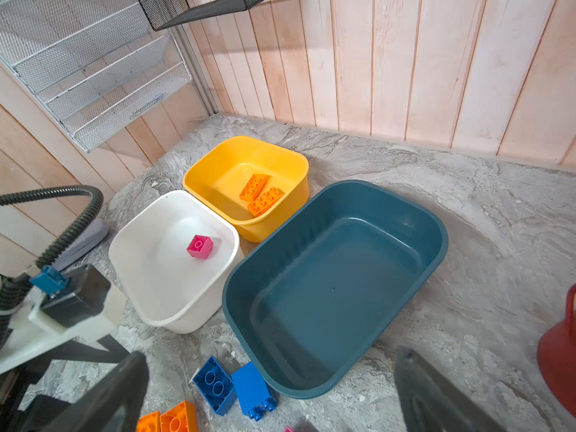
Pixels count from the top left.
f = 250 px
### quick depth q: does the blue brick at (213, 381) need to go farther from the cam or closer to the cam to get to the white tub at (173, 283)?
Farther.

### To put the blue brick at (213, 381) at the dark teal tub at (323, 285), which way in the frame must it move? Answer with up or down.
Up.

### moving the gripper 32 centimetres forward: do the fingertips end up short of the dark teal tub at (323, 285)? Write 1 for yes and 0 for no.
0

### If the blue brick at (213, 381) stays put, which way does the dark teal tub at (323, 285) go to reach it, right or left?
Left.

